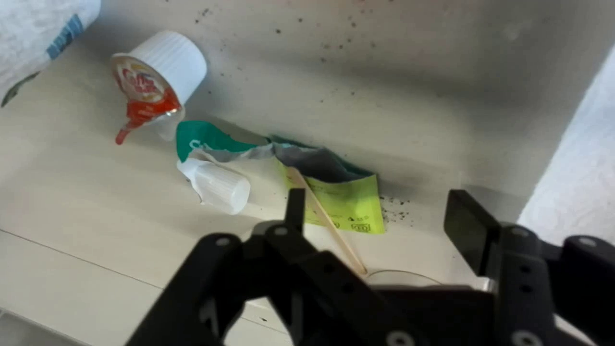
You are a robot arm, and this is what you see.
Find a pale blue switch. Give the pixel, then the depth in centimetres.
I can't see the pale blue switch here.
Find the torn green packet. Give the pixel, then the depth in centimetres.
x=352, y=206, 20.1 cm
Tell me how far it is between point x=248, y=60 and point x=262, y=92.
It comes to 1.7 cm.
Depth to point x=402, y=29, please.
12.4 cm or so.
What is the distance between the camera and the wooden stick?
22.4 cm from the camera.
